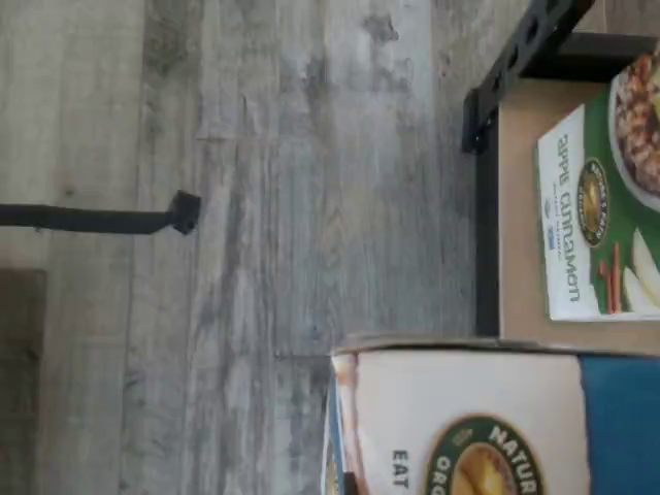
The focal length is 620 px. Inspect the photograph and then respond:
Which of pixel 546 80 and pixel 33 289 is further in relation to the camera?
pixel 33 289

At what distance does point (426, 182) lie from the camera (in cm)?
51.8

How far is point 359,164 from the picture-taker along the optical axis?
1.703 feet

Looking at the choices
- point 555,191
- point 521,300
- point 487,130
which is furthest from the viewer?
point 487,130

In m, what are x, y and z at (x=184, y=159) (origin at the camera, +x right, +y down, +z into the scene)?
(-0.129, -0.083, 0.517)

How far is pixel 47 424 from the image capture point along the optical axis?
48.6 cm

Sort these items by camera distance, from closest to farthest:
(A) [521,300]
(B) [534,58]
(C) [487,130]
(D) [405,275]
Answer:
1. (B) [534,58]
2. (A) [521,300]
3. (C) [487,130]
4. (D) [405,275]

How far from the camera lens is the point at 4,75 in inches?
20.72

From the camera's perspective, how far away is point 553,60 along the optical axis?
41.4cm

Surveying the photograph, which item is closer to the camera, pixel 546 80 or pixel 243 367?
pixel 546 80

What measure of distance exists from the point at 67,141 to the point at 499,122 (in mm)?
347

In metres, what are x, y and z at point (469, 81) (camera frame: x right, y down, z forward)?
(0.111, -0.150, 0.531)

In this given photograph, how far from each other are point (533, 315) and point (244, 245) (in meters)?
0.230

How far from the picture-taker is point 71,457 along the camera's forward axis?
1.581 ft

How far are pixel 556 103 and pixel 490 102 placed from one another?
0.046 m

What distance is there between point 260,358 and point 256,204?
0.411 ft

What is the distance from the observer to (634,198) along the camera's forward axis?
30.7 cm

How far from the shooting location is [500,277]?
0.431m

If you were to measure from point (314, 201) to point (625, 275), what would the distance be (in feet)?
0.860

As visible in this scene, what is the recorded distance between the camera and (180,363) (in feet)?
1.616

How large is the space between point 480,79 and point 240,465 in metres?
0.371

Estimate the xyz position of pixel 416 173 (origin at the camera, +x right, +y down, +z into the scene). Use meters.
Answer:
(0.065, -0.071, 0.519)

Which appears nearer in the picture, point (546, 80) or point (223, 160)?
point (546, 80)
